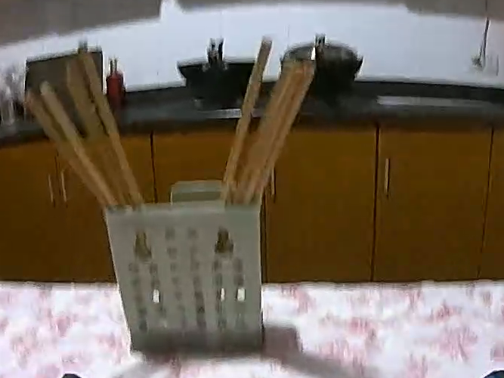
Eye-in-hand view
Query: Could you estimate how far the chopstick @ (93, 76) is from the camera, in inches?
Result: 12.6in
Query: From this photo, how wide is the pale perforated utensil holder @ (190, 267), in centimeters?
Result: 13.1cm
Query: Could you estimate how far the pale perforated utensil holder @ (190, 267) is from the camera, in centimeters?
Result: 39.9cm
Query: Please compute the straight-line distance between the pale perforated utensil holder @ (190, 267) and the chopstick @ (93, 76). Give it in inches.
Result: 7.1in
